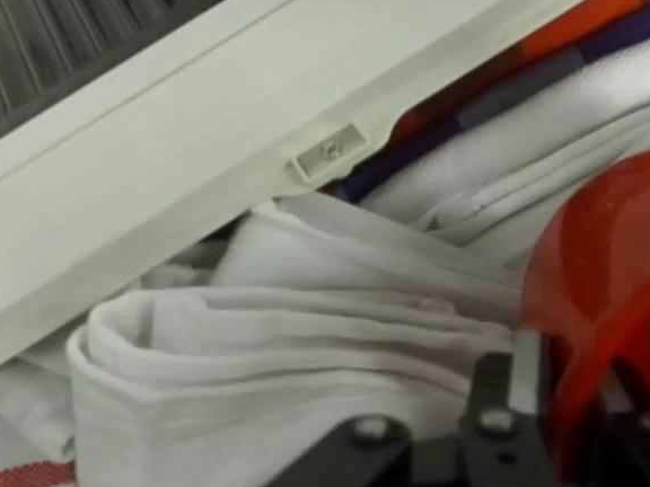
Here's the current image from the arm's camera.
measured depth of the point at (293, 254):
225 millimeters
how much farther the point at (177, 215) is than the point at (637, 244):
88 millimeters
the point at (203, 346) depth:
218 millimeters
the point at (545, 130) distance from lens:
243 millimeters
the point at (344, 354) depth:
223 millimeters
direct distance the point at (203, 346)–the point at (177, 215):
38 millimeters
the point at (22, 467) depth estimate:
246 millimeters
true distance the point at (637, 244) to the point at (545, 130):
107 millimeters
